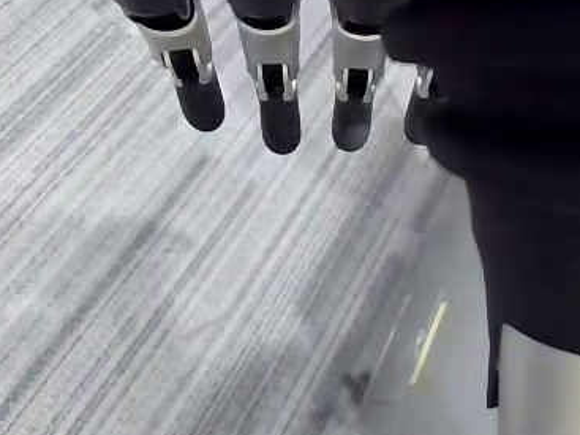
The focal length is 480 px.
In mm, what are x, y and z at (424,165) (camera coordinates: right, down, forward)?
(202, -79, 696)

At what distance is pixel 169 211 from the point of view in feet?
2.049

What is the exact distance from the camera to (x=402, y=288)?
0.630 m

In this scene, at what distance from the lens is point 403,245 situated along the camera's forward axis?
0.651 metres

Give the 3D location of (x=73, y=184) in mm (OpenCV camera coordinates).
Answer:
(-248, -40, 618)

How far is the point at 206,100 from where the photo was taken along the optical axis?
189mm

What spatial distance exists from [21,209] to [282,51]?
530mm

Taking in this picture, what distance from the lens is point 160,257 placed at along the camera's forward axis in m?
0.605

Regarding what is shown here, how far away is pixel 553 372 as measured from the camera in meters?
0.061

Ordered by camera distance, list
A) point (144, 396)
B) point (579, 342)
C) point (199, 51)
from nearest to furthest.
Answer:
point (579, 342)
point (199, 51)
point (144, 396)

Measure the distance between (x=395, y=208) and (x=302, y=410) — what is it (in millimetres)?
291

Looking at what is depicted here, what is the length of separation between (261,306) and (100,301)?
0.175m

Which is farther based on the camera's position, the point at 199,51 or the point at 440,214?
the point at 440,214

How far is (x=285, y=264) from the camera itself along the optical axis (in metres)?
0.622

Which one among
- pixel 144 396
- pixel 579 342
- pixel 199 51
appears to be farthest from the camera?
pixel 144 396

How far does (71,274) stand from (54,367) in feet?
0.323

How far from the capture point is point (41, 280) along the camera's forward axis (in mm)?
582

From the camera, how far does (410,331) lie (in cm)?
56.5

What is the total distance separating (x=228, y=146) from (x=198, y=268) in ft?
0.552

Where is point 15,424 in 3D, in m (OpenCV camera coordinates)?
(-0.265, 0.204, 0.535)

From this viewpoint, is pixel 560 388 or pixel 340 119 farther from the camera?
pixel 340 119

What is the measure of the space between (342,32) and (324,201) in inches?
20.71
